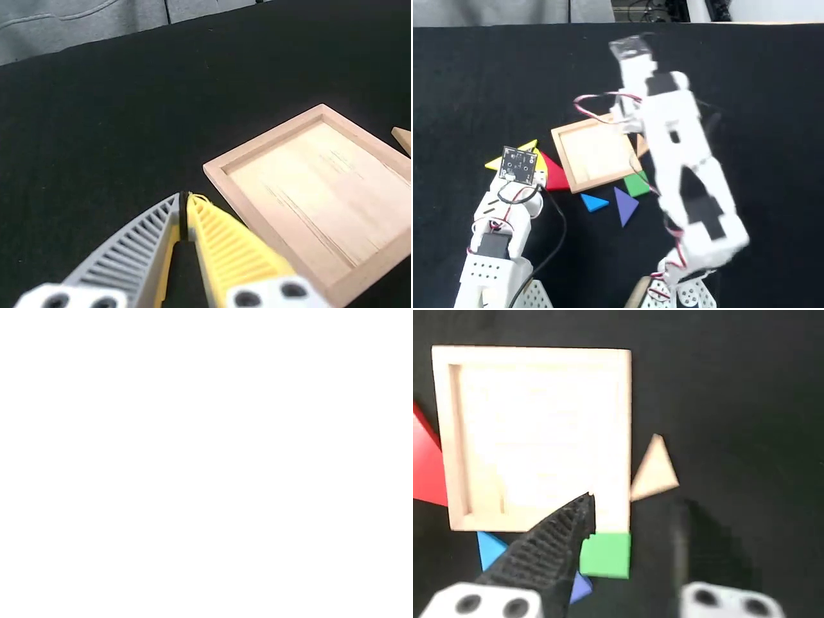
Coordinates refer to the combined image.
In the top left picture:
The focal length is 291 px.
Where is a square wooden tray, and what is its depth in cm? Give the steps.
Pixel: (308, 185)
Opposite edges: (275, 127), (391, 269)
Size in the image = sqrt((391 - 275)^2 + (269 - 127)^2) = 183 px
Actual size ≈ 12.0 cm
Distance from the camera = focal length * actual size / size in the image = 291 * 12.0 / 183 = 19.1 cm
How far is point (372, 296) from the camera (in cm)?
16.3
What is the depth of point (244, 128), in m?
0.245
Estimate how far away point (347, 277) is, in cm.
16.6
